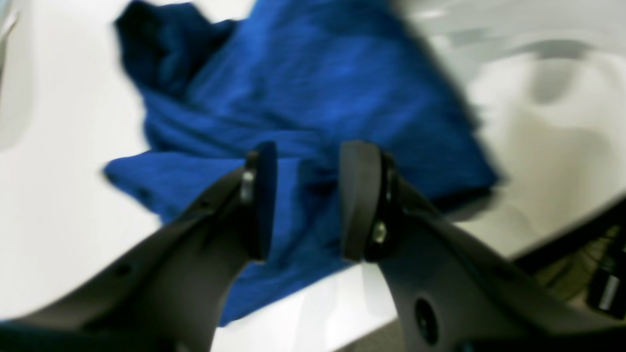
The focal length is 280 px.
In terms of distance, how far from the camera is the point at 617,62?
13.3cm

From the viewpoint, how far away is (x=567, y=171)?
0.135 meters

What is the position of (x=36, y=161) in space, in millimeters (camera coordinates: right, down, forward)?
(-302, -16, 307)

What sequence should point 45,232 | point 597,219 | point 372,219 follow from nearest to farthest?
point 372,219 < point 597,219 < point 45,232

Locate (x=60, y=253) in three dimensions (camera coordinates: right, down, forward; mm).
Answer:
(-233, 72, 258)

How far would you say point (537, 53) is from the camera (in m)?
0.148

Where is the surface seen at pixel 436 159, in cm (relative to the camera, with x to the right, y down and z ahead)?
(5.8, -0.8, 13.0)

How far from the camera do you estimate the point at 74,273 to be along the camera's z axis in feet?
0.808

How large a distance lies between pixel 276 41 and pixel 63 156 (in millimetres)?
277

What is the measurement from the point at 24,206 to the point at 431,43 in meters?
0.410

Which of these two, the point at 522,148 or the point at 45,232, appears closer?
the point at 522,148

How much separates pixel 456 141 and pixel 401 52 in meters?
0.056

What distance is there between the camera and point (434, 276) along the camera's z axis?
0.230 feet

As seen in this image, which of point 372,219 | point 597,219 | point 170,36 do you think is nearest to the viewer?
point 372,219

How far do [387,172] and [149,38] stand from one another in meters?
0.185

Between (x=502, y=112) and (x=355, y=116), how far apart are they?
82 millimetres

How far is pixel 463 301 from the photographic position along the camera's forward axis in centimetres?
5.9

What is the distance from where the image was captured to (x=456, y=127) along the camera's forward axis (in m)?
0.133

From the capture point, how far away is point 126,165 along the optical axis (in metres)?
0.170

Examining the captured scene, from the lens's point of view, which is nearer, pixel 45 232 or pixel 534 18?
pixel 534 18

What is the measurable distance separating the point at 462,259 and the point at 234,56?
171 millimetres

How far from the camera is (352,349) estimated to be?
152mm

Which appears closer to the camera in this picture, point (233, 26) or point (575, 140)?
point (575, 140)
